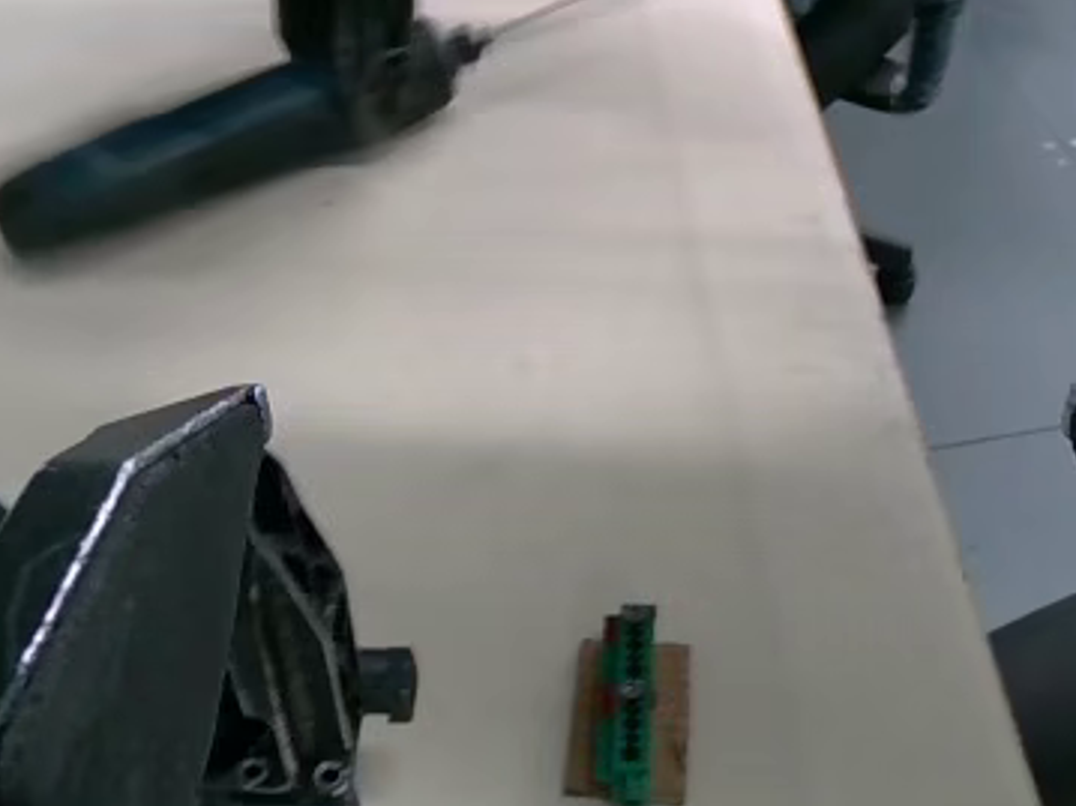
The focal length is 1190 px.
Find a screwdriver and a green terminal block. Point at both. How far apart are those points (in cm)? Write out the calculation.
Screwdriver: pixel (283, 121), depth ≈ 41.4 cm
Green terminal block: pixel (627, 654), depth ≈ 27.3 cm
Difference in the image plane ≈ 18.9 cm
Depth difference = 41.4 − 27.3 = 14.1 cm
Total distance = √(difference in the image plane² + depth difference²) = √(18.9² + 14.1²) = 23.6 cm
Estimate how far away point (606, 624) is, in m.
0.284
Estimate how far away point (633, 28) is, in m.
0.496
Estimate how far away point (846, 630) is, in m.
0.293
